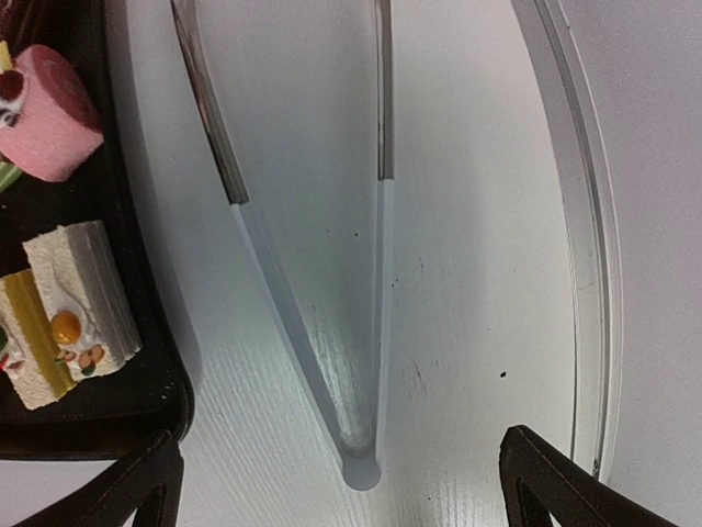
Say the black rectangular tray at (113,411) is blown leftward. Does it drift toward the edge or the middle of the image? Answer: the edge
If you stood opposite the camera facing the lens, which side is the black rectangular tray at (113,411) on, left or right? Answer: right
